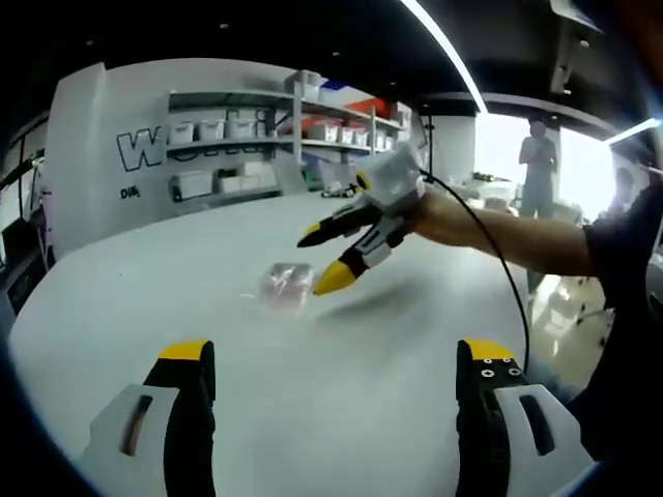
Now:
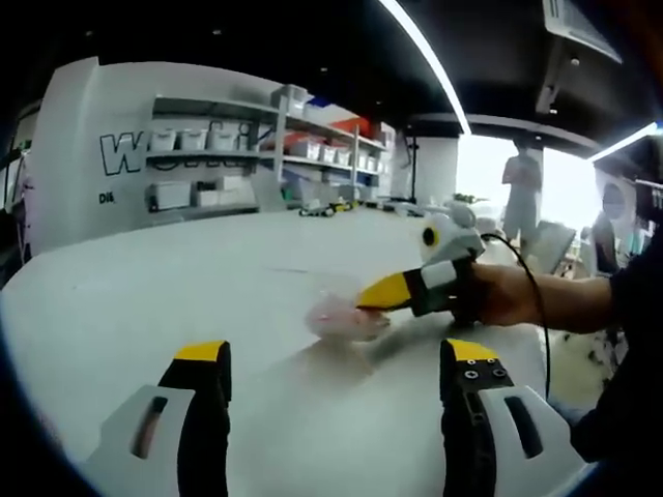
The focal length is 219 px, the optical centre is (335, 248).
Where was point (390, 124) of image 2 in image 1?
[406, 104]
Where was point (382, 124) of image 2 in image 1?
[398, 104]
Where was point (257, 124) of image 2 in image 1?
[273, 110]
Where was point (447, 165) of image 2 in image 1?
[464, 143]
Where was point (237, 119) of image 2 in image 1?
[254, 107]
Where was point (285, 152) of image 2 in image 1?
[303, 136]
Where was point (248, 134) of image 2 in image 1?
[265, 120]
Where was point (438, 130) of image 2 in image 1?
[455, 109]
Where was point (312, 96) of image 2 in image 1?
[326, 80]
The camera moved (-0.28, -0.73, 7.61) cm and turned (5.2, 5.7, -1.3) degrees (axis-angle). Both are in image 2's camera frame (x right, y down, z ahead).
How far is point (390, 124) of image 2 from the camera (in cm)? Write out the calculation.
In image 1: (406, 104)
Lens distortion: too large to triangulate
Estimated depth ≈ 469.8 cm
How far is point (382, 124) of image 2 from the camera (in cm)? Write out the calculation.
In image 1: (398, 104)
Lens distortion: too large to triangulate
Estimated depth ≈ 454.6 cm
